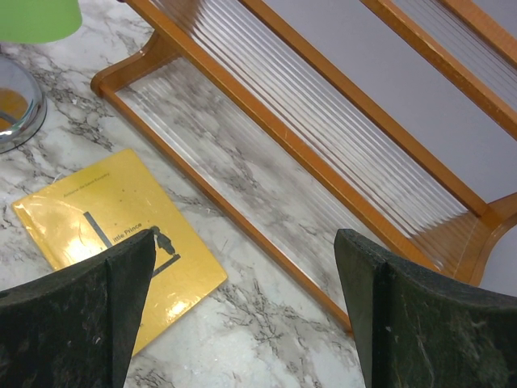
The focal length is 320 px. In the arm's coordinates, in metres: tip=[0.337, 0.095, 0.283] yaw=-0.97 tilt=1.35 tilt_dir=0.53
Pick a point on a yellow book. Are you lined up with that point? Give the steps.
Yellow book: pixel (98, 206)
Where the gripper would land if lowered vertically: (184, 304)
Gap right in the image ≈ -0.113 m
Gap up in the image ≈ 0.106 m
Image right, in the arm's axes = (cos(yaw), sin(yaw)) = (cos(-0.97), sin(-0.97)) = (0.565, -0.825)
Image up, in the arm's axes = (-sin(yaw), cos(yaw)) = (0.825, 0.565)
Move = gap right · image right + gap up · image up = -0.113 · (0.565, -0.825) + 0.106 · (0.825, 0.565) = (0.024, 0.153) m
New position = tip + move = (0.337, 0.095) + (0.024, 0.153) = (0.361, 0.248) m
Length of the move = √(0.024² + 0.153²) = 0.155 m
Lined up (within 0.02 m)? 0.155 ≥ 0.02, so no
